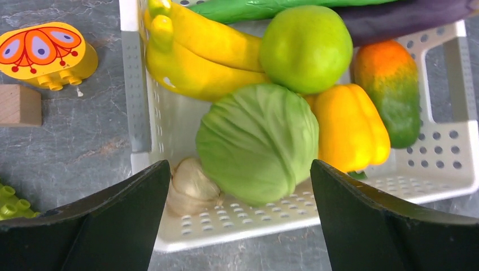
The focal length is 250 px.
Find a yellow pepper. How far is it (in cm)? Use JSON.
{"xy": [355, 143], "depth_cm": 20.3}
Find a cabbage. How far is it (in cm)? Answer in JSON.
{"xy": [258, 134], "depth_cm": 16.5}
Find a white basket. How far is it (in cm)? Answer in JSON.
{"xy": [428, 172], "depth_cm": 26.1}
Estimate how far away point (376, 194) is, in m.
0.092
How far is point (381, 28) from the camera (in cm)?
21.7
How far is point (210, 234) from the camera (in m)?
0.166
